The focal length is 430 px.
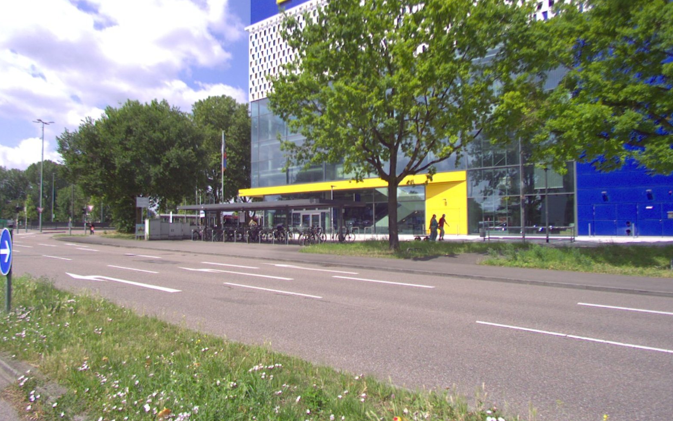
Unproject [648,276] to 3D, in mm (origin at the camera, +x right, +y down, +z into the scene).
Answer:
(9370, 1931, 13869)

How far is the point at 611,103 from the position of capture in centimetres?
1605

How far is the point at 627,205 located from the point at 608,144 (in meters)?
14.4

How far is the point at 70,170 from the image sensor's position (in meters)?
32.8

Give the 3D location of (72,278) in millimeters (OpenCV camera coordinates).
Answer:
(-6587, 1651, 10200)

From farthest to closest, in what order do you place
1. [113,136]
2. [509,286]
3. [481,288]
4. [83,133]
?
[113,136] → [83,133] → [509,286] → [481,288]

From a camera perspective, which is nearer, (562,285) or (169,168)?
(562,285)

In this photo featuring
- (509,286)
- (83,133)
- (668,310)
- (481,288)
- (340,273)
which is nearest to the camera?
(668,310)

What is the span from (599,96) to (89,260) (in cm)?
1961

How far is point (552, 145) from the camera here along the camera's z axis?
57.5ft

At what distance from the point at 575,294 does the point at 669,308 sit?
2040mm

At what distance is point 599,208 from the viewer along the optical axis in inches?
1198

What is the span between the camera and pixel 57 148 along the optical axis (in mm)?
34183

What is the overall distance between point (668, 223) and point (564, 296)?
23.7m

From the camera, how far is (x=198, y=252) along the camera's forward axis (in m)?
22.8

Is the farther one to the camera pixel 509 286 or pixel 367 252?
pixel 367 252

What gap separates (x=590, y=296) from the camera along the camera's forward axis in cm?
1050

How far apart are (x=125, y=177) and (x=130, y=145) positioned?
2498mm

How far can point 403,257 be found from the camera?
19.1 metres

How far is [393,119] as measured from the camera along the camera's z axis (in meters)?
21.3

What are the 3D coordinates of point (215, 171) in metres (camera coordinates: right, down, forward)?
(-17.68, -5.51, 61.22)

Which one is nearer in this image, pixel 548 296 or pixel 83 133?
pixel 548 296

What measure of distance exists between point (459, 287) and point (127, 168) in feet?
90.9
